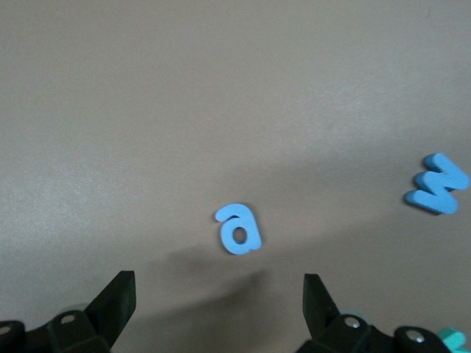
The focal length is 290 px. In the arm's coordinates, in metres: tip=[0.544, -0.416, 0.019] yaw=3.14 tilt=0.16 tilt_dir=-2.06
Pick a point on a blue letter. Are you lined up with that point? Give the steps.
Blue letter: at (236, 216)
Going straight down, the gripper lands at: (219, 275)
Offset right in the picture: about 0.012 m
Offset up in the picture: about 0.039 m
Picture right, in the arm's axes = (cos(yaw), sin(yaw)) = (cos(3.14), sin(3.14)) = (-1.000, 0.002)
Picture up, in the arm's axes = (-sin(yaw), cos(yaw)) = (-0.002, -1.000)
Move = offset right * picture right + offset up * picture up = 0.012 * (-1.000, 0.002) + 0.039 * (-0.002, -1.000) = (-0.012, -0.039) m
Goal = tip + move = (0.544, -0.416) + (-0.012, -0.039) = (0.532, -0.455) m
Distance to move = sqrt((-0.012)^2 + (-0.039)^2) = 0.041 m
Lined up (within 0.02 m)? 0.041 >= 0.02, so no
